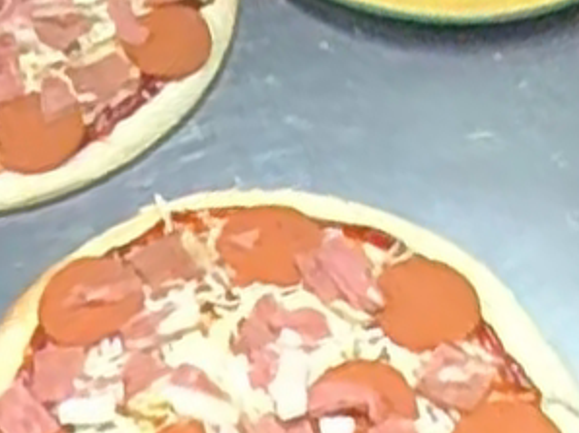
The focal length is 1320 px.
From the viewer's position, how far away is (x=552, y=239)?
0.650 metres

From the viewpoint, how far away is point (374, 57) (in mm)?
717

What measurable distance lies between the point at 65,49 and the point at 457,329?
0.881ft

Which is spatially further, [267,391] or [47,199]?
[47,199]

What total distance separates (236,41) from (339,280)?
193mm

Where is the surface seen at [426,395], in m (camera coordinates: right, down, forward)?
(0.057, 0.075, 0.559)

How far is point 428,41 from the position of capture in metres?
0.724

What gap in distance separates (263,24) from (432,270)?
8.07 inches

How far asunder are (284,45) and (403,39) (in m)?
0.065

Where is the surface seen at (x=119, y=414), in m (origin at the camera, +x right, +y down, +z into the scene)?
(-0.071, 0.083, 0.553)

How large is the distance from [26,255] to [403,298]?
19.0 cm

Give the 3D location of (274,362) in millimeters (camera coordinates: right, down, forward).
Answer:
(-6, 62, 568)

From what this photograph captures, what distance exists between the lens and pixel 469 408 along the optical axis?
1.834 feet

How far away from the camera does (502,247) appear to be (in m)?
0.644

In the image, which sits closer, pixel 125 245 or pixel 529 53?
pixel 125 245

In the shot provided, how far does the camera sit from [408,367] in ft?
1.855

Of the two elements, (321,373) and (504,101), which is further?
(504,101)

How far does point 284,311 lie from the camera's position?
58.2 centimetres

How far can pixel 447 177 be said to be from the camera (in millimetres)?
673

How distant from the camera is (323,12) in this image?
727 millimetres

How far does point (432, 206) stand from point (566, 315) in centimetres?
8.9
